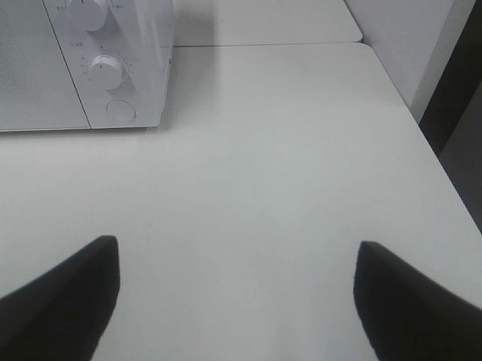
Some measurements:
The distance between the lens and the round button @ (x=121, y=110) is 0.491 metres.
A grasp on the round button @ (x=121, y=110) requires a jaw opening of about 0.035 metres.
